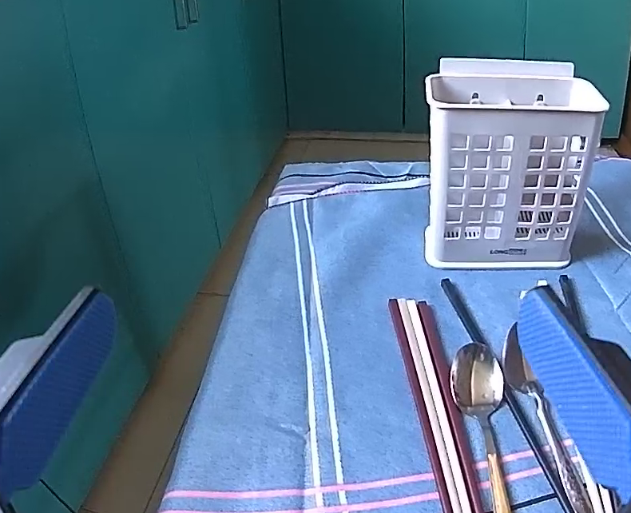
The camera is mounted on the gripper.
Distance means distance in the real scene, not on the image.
<question>How far is it from the point at (513, 469) over to the point at (194, 183)?</question>
<answer>about 88.4 cm</answer>
<question>Distance to the point at (191, 418) exceeds distance to the point at (513, 469) by how much?</question>
<answer>about 5.1 cm</answer>
<question>Is the point at (359, 355) out past 22 cm from the camera? Reply YES or NO.</question>
<answer>YES</answer>
<question>Depth of the point at (304, 411) from the viewer?</question>
<answer>about 32.6 cm</answer>
<question>distance from camera to the point at (383, 284)?</question>
<answer>about 42.7 cm</answer>
<question>Estimate the camera's range to the point at (194, 183).</question>
<answer>about 101.7 cm</answer>
<question>From this vantage point, how far off is the point at (189, 199)?</question>
<answer>about 100.8 cm</answer>
